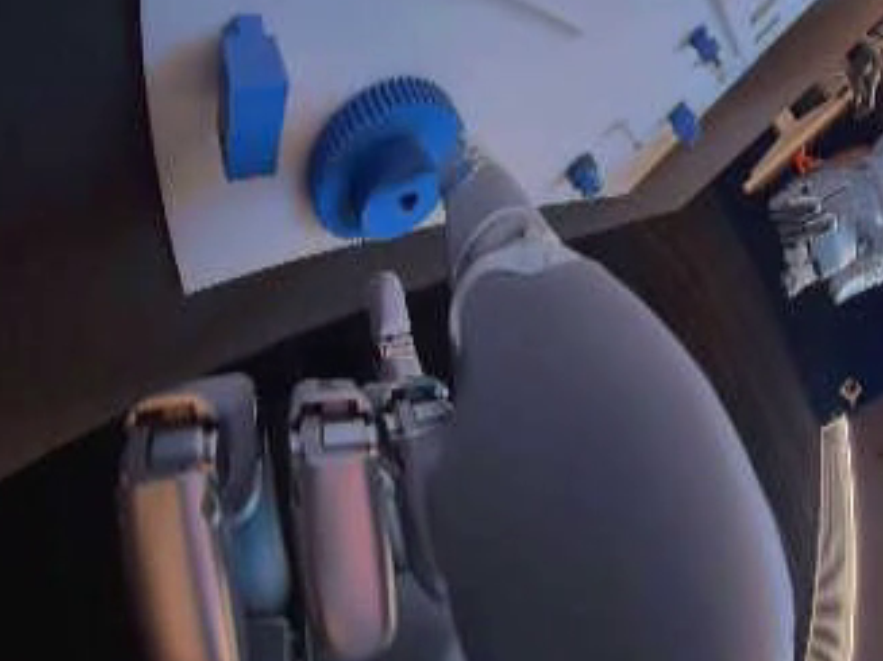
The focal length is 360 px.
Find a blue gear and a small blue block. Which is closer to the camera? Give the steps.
Blue gear: at (376, 168), depth: about 10.9 cm
Small blue block: at (255, 76), depth: about 5.4 cm
Comparison: 5.4 < 10.9
Closer to the camera: small blue block
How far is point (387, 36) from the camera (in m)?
0.09
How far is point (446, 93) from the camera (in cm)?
11.8
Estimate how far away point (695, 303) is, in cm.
125.4
